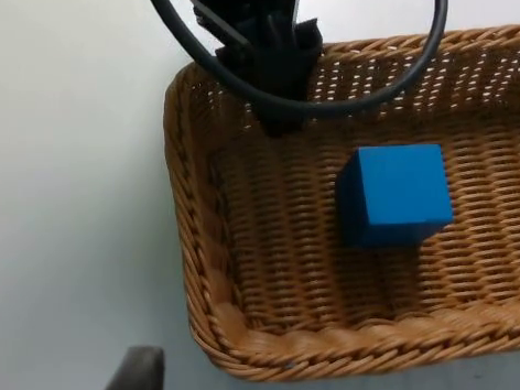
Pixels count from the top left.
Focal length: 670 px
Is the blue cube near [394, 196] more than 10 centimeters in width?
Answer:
nope
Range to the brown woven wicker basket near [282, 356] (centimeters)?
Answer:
approx. 35.4 centimeters
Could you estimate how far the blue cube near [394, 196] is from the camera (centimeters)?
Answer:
approx. 39.3 centimeters
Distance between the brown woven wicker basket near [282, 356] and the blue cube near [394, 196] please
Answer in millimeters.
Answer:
approx. 118 millimeters
